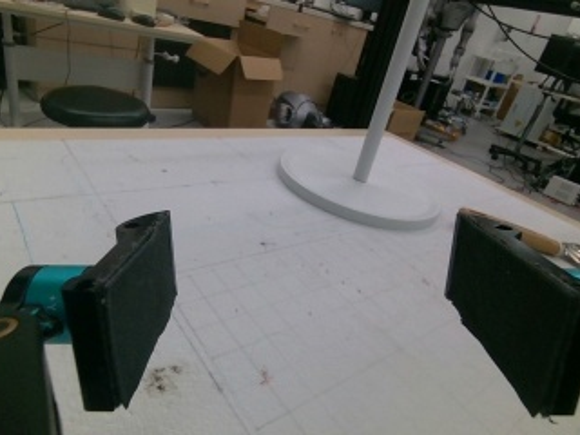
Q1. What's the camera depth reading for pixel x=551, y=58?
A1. Approx. 3129 mm

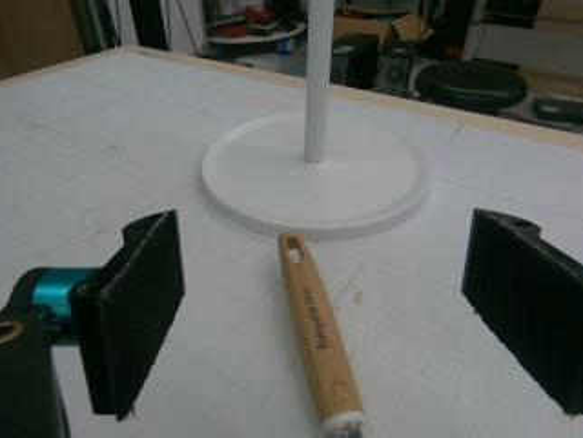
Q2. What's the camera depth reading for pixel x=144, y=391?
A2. Approx. 200 mm

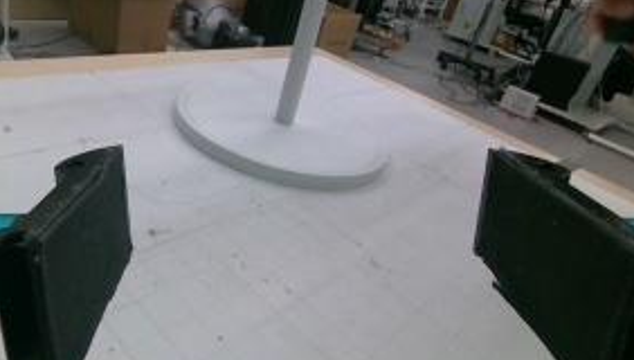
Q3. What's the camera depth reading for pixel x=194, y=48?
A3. Approx. 2535 mm

